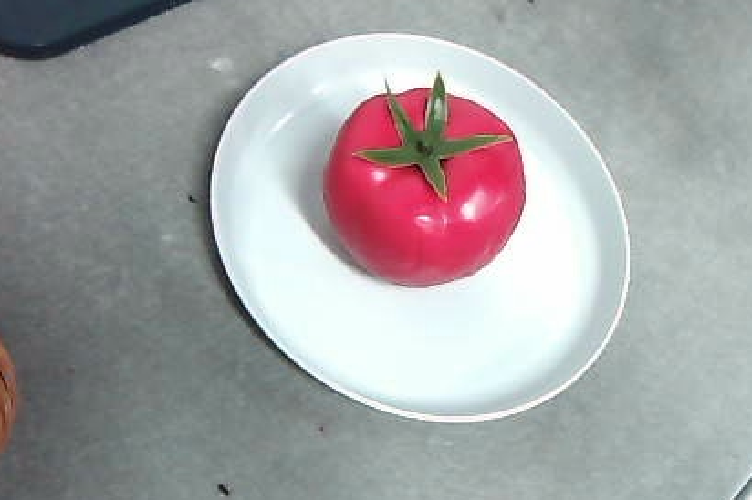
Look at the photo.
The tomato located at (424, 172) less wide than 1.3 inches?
no
